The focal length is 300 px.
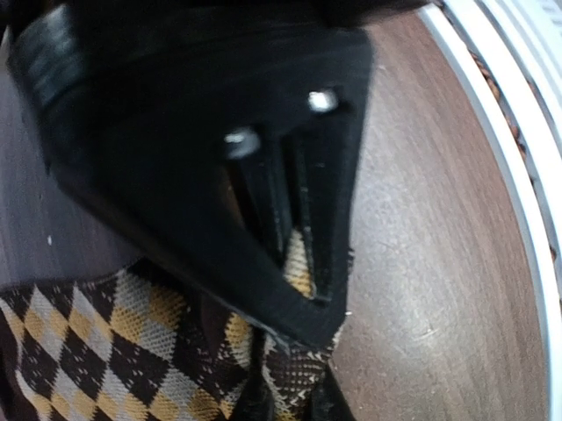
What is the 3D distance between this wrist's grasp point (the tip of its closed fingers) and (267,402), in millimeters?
29

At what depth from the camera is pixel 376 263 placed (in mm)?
101

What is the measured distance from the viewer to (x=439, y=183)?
10.3 cm

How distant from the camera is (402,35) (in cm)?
11.0

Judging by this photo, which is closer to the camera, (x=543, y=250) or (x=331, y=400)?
(x=331, y=400)

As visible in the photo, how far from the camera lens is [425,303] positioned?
0.10 meters

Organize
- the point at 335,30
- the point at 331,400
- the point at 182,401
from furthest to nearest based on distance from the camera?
the point at 182,401, the point at 331,400, the point at 335,30

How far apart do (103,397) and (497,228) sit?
0.18 metres

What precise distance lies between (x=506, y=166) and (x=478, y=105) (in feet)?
0.10

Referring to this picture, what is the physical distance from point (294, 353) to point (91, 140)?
71 mm

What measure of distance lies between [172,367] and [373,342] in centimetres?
7.5

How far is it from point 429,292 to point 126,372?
0.12 meters

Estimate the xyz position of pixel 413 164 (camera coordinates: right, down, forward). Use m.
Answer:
(0.047, -0.021, 0.104)

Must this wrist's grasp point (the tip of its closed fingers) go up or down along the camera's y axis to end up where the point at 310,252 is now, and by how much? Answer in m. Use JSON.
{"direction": "up", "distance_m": 0.046}

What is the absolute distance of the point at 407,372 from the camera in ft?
0.32

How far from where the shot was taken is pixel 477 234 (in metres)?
0.10

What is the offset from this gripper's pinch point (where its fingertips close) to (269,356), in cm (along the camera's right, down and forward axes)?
(-0.6, -1.5, -1.8)

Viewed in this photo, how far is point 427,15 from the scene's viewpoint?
11.2 cm

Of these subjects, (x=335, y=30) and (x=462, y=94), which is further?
(x=462, y=94)

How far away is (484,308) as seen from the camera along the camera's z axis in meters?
0.10

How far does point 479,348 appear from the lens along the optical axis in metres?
0.10

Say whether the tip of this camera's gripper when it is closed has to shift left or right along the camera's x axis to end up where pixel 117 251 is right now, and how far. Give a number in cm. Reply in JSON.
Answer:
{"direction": "left", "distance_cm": 6.9}

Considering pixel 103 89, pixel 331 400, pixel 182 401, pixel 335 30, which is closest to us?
pixel 103 89

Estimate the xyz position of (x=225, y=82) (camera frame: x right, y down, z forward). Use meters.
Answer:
(-0.007, -0.015, 0.030)

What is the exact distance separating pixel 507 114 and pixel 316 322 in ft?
0.41

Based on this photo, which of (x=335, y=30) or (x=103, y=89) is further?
(x=335, y=30)

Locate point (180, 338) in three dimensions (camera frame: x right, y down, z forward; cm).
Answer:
(-3.9, 4.3, 9.5)
